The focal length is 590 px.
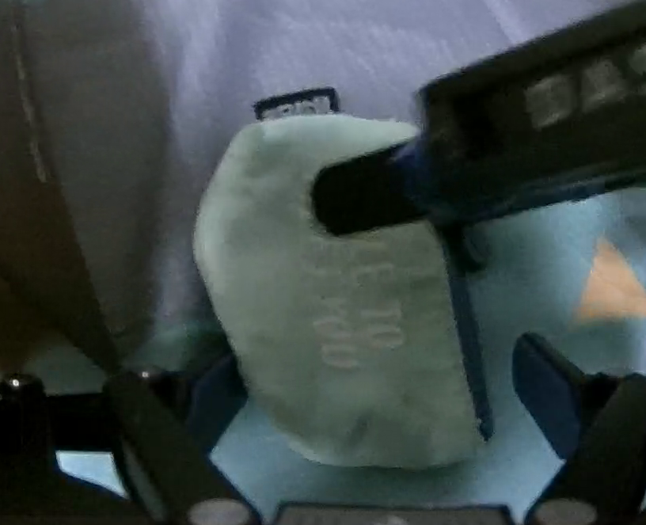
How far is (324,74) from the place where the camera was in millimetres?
201

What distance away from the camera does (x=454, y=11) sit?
0.221m

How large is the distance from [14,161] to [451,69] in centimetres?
15.7

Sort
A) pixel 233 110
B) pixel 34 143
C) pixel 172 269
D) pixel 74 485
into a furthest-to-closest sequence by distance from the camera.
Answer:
pixel 233 110
pixel 172 269
pixel 34 143
pixel 74 485

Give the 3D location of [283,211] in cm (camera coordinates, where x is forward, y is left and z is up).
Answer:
(15.9, 1.1, 1.3)

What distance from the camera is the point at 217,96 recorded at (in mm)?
191

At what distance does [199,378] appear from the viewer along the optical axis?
11.6 centimetres

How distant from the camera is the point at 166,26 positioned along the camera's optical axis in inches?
8.09

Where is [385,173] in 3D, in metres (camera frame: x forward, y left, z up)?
(0.128, -0.014, 0.019)

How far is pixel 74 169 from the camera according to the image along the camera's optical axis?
17.9 centimetres

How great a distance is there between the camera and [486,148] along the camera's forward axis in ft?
0.265

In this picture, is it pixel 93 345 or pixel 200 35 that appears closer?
pixel 93 345

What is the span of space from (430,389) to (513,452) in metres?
0.031

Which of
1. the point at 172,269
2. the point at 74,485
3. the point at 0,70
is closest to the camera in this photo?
the point at 74,485

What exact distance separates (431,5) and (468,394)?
156 millimetres

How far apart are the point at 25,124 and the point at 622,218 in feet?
0.624

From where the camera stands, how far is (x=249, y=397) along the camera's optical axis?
0.503ft

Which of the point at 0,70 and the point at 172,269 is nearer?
the point at 0,70

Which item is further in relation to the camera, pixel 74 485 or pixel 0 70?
pixel 0 70

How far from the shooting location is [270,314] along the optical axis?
147 mm

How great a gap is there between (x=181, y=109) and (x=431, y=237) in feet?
0.302

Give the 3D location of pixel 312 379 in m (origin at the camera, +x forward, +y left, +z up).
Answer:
(0.145, 0.003, -0.029)

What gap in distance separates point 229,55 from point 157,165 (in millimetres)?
49
